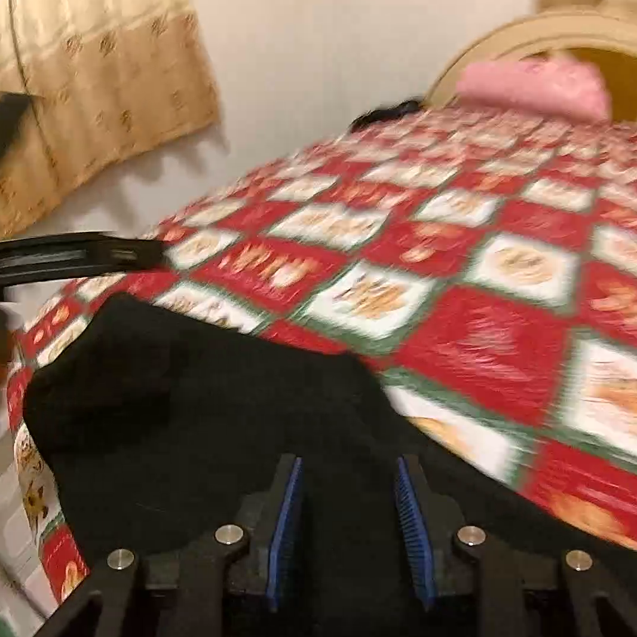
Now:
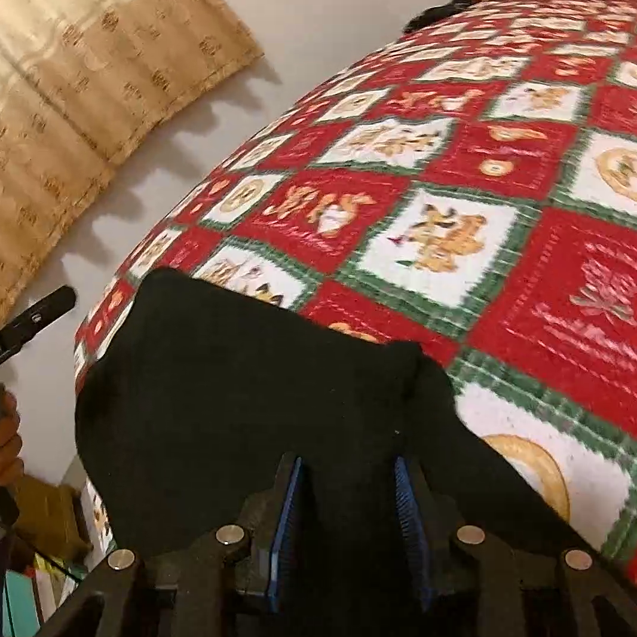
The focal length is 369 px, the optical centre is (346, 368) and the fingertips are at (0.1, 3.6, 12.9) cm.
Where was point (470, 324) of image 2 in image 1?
[391, 352]
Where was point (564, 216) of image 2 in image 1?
[464, 290]
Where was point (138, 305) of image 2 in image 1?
[101, 318]
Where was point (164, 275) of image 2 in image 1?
[125, 297]
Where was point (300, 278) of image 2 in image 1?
[255, 316]
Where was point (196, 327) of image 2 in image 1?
[169, 340]
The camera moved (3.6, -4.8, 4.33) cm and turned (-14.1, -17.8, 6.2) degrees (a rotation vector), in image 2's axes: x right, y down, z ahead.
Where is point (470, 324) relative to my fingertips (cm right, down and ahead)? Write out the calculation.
Same point in image 1: (391, 352)
Lens distortion: small
With the camera's turn undone = (391, 352) rotated by (14.1, 17.8, -6.2) degrees = (514, 239)
Parallax in y = 239 - 324 = -85 px
Pixels from centre = 239 - 368 = -129 px
Depth = (focal length * move down - pixels from centre * move ahead) / parallax = (369 * (-4.8) - (-129) * 4.33) / (-85) = (-1771.2 - (-558.57)) / (-85) = -1212.63 / (-85) = 14.3 cm
Right of the camera: about 5.0 cm
Down from the camera: about -1.8 cm
From the fingertips = (right, down, depth) - fingertips = (5.0, -1.8, 14.3) - (0.1, 3.6, 12.9) = (4.9, -5.4, 1.4) cm
Between the fingers? no
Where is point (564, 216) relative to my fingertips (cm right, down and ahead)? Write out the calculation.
Same point in image 1: (464, 290)
Lens distortion: too large to triangulate
Estimated depth: about 14.7 cm
Right of the camera: about 10.8 cm
Down from the camera: about -7.5 cm
From the fingertips = (right, down, depth) - fingertips = (10.8, -7.5, 14.7) - (0.1, 3.6, 12.9) = (10.7, -11.1, 1.8) cm
Between the fingers? no
